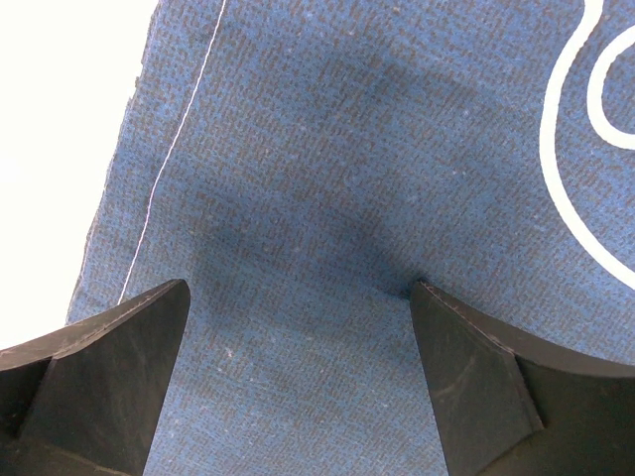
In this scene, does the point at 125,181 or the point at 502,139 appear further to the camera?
the point at 125,181

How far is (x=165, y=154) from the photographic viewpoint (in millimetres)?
139

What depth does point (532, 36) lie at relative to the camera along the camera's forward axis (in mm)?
114

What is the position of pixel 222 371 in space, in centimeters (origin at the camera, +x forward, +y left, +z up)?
(16.8, 3.9, -5.5)

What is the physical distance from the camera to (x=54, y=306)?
17.1 centimetres

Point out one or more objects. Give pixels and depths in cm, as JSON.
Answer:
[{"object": "dark blue placemat", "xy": [328, 170], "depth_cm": 13.2}]

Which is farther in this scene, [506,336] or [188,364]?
[188,364]

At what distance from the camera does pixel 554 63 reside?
0.12 m

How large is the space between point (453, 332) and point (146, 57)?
0.13 metres

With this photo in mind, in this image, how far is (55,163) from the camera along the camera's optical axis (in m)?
0.15

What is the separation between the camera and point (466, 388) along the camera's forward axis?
9.5 cm

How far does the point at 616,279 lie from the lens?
13.7 cm

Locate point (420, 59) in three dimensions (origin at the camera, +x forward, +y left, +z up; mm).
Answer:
(120, -33, 58)

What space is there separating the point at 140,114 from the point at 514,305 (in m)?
0.15

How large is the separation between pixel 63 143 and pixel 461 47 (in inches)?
5.71

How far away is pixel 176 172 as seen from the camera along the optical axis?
14.0 cm

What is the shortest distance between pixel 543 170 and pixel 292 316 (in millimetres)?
103

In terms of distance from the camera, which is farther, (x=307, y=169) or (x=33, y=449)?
(x=307, y=169)
